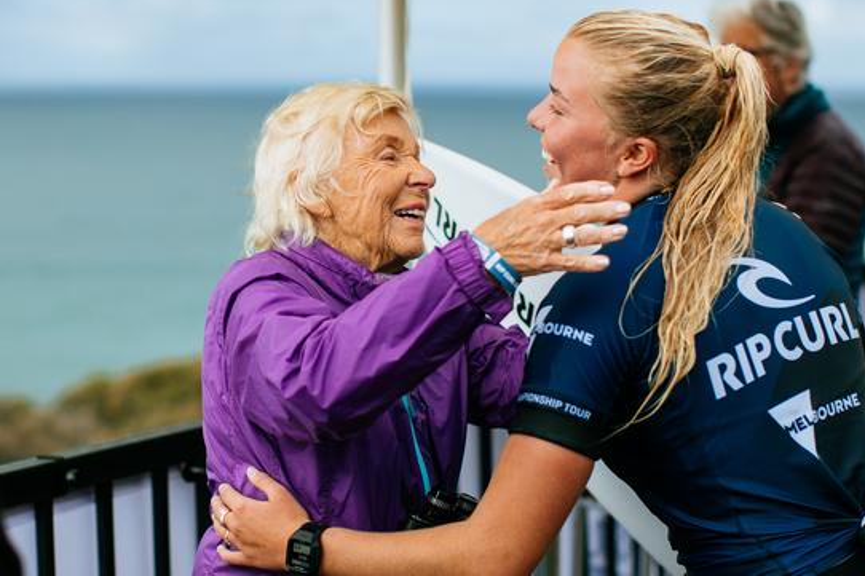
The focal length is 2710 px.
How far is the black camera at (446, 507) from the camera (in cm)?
286.5
